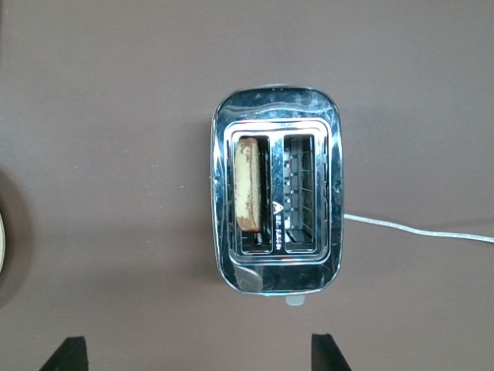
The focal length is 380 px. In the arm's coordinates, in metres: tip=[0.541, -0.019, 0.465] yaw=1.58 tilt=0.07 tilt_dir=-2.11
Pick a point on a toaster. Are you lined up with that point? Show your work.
Toaster: pixel (276, 169)
Going straight down, the gripper lands at: (229, 233)
Error right in the image ≈ 0.056 m
Error up in the image ≈ 0.075 m
Image right, in the arm's axes = (cos(yaw), sin(yaw)) = (cos(1.58), sin(1.58)) = (-0.009, 1.000)
Image up, in the arm's axes = (-sin(yaw), cos(yaw)) = (-1.000, -0.009)
Move = error right · image right + error up · image up = 0.056 · (-0.009, 1.000) + 0.075 · (-1.000, -0.009) = (-0.076, 0.055) m
Goal = tip + move = (0.541, -0.019) + (-0.076, 0.055) = (0.465, 0.036) m
Distance to move = √((-0.076)² + 0.055²) = 0.094 m
Lined up (within 0.02 m)? 0.094 ≥ 0.02, so no
